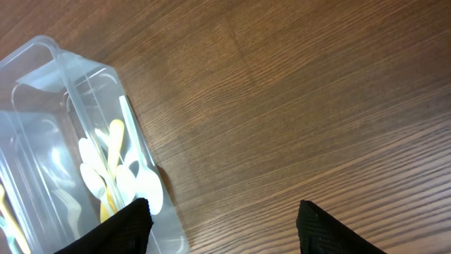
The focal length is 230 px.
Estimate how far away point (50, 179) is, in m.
0.365
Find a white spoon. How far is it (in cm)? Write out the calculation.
Location: (149, 188)
Edges: (119, 99), (157, 214)
Size in the image = √((157 − 119)² + (214 − 99)²) = 121 px
Physical size ≈ 16.8 cm
Depth = focal length × physical size / size in the image = 230 × 16.8 / 121 = 31.9 cm
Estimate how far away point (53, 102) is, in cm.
34.5
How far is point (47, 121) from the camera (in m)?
0.357
